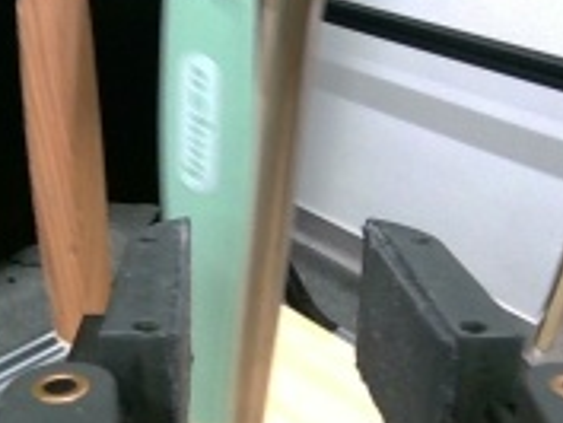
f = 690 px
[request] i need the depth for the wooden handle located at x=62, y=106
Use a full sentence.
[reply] The depth of the wooden handle located at x=62, y=106 is 0.16 m.
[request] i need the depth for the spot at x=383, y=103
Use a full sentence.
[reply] The depth of the spot at x=383, y=103 is 1.60 m.
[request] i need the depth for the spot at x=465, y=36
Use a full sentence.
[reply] The depth of the spot at x=465, y=36 is 1.12 m.
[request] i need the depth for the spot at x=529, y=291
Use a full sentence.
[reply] The depth of the spot at x=529, y=291 is 1.52 m.
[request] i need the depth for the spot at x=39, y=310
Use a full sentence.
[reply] The depth of the spot at x=39, y=310 is 1.56 m.
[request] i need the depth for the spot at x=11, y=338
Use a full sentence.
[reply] The depth of the spot at x=11, y=338 is 1.47 m.
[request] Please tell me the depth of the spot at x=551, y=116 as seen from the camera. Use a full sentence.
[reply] The photo places the spot at x=551, y=116 at a depth of 1.37 m.
